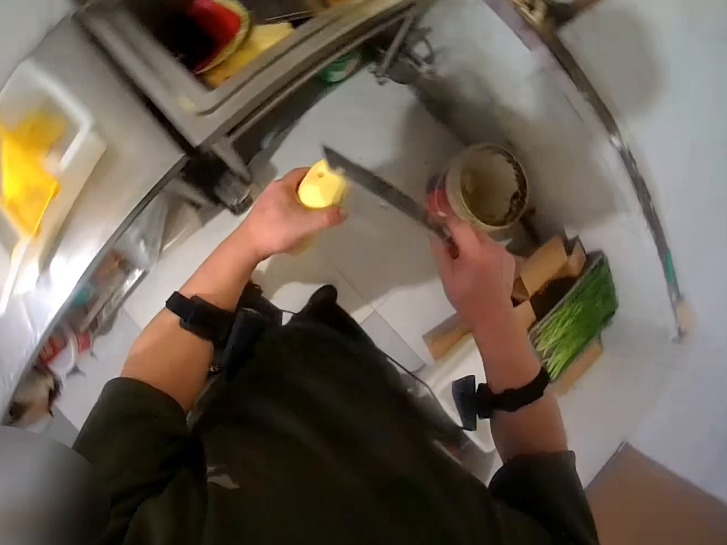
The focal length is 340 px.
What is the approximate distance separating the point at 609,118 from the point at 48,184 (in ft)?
4.033

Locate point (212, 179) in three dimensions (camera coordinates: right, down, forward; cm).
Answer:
(-46.7, -28.9, 95.2)

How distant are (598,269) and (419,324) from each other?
0.781 m

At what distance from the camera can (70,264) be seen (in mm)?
473

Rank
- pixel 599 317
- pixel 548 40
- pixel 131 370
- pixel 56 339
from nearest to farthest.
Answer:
1. pixel 131 370
2. pixel 548 40
3. pixel 56 339
4. pixel 599 317

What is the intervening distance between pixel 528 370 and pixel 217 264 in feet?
1.210

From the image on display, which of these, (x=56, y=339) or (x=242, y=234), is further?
(x=56, y=339)

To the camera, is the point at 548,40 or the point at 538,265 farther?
the point at 538,265

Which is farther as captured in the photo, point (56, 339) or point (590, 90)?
point (56, 339)

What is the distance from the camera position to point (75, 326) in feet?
2.686

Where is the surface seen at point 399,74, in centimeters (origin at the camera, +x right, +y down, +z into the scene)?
(16.6, -82.9, 124.7)

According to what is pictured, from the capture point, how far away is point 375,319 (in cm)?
139.5

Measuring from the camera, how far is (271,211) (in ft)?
1.153

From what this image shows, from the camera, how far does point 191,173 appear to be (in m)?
0.870

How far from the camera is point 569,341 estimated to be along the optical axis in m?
1.164

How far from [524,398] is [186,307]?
1.269ft

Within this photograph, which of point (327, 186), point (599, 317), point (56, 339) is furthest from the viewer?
point (599, 317)

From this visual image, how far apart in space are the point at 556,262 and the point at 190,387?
1226 millimetres

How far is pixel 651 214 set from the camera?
30.23 inches

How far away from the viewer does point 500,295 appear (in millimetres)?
349

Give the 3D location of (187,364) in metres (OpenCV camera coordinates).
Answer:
(-0.171, 0.092, 0.293)

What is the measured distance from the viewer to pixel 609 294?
1143mm

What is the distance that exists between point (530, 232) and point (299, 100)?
46.70 inches
